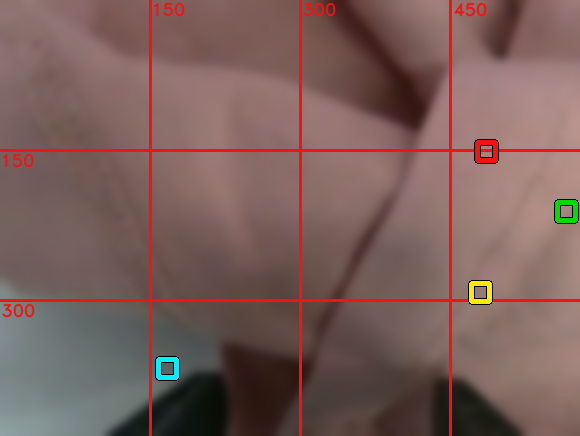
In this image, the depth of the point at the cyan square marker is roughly 15.8 centimeters.
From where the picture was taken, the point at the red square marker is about 11.9 centimeters away.
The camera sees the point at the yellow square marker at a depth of 12.7 centimeters.
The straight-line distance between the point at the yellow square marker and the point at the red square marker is 2.4 centimeters.
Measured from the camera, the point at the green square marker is 12.2 centimeters away.
